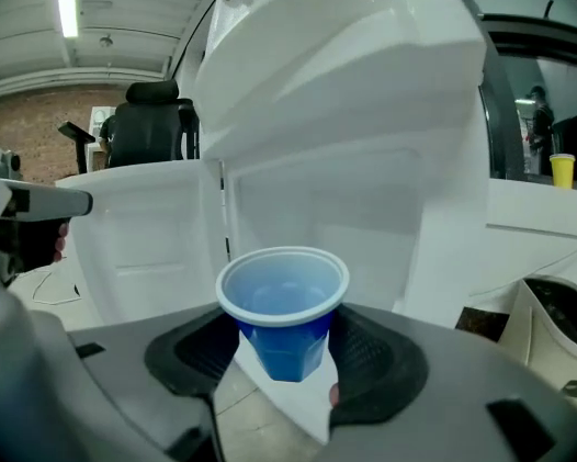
**which one is more distant the point at (205, 105) or the point at (301, 92)**
The point at (205, 105).

**Checking: how far is the point at (134, 261) from my camera right now?**
8.9 inches.

**Order the point at (173, 89) and the point at (295, 69) by distance to the camera: which is closest?**
The point at (295, 69).

**Estimate depth: the point at (302, 102).**
3.6 inches.

**What's the z-distance of the point at (385, 288) from the camera?**
10.3 inches.

